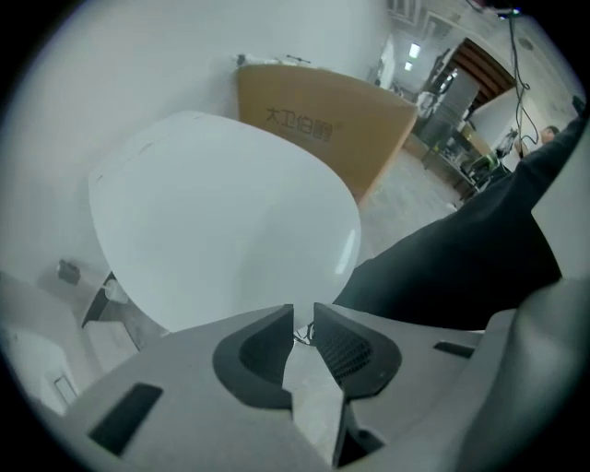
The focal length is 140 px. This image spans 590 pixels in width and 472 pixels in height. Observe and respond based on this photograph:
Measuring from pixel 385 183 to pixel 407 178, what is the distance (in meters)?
0.530

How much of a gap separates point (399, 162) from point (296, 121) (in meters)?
1.796

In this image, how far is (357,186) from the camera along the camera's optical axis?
608mm

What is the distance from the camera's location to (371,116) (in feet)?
1.208

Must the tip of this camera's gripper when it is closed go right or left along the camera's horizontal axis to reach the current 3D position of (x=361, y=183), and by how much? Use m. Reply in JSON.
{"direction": "right", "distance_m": 0.275}

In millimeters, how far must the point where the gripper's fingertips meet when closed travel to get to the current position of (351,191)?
646

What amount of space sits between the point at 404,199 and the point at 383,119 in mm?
984

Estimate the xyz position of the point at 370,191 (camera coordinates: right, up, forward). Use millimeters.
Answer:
(340, 218, 617)

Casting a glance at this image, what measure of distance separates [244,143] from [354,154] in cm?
45.9

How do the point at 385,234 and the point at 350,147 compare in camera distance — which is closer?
the point at 350,147

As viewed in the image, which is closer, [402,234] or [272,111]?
[272,111]

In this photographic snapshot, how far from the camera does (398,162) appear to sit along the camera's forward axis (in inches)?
60.46

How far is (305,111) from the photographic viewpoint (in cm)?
45.6

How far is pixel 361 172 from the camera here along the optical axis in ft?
1.798

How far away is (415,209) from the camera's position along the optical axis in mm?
1046

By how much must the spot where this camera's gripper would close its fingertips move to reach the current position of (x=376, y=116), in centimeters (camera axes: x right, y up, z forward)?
(25.8, 46.9, 24.9)

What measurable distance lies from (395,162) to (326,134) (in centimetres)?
162.2

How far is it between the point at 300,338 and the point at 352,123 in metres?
0.809

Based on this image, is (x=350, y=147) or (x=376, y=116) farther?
(x=350, y=147)

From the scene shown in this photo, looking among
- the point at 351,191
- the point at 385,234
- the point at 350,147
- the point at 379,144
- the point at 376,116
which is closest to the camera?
the point at 376,116

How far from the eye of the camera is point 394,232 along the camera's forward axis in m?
0.843

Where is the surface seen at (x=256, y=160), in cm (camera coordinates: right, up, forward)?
(-7.2, 12.6, 21.2)

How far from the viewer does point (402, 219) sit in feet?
3.048

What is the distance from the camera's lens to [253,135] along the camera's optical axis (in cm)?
24.3

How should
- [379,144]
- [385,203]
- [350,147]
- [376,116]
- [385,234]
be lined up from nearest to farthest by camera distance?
[376,116]
[379,144]
[350,147]
[385,234]
[385,203]

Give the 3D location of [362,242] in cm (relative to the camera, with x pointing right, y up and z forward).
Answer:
(35.8, -3.8, 75.5)
